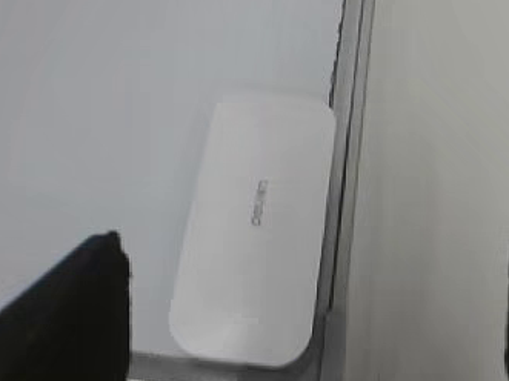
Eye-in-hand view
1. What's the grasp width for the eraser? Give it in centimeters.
6.4cm
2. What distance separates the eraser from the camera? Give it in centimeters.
35.3cm
